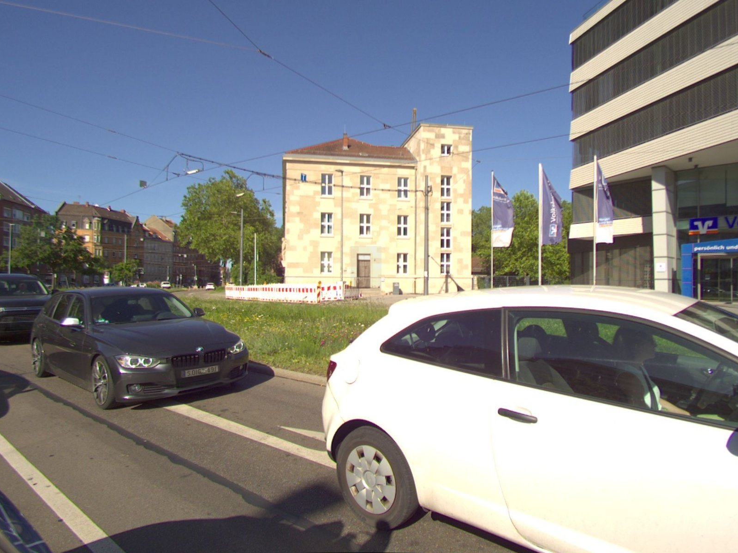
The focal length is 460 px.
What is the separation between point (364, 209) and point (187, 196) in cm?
3731

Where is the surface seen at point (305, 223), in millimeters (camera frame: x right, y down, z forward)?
(-5840, -4653, 41714)

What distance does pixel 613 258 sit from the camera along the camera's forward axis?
35098mm

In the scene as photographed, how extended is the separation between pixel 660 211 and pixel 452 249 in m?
17.5

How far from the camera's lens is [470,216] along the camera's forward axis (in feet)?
141

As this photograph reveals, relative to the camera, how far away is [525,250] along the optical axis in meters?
65.2

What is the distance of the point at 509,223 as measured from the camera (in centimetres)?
2476

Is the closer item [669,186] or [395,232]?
[669,186]

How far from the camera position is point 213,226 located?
65.0 m

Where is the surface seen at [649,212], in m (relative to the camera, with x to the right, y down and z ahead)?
(18.76, -4.15, 31.09)

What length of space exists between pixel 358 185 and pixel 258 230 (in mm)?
29021

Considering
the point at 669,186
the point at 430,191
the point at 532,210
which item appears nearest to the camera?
the point at 669,186

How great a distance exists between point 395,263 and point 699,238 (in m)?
23.1

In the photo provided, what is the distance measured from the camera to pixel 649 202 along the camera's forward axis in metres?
31.1

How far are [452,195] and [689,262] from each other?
799 inches

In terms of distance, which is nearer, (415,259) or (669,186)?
(669,186)

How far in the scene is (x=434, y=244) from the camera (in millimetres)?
42442

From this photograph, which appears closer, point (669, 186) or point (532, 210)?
point (669, 186)

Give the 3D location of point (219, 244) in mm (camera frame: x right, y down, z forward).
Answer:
(-19861, -4173, 60764)

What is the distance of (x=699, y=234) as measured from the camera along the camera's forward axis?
28.9 metres

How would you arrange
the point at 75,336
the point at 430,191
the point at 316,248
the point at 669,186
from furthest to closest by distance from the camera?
the point at 316,248 → the point at 430,191 → the point at 669,186 → the point at 75,336

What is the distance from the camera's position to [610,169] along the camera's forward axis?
31.3 meters

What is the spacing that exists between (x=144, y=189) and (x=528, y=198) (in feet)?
196
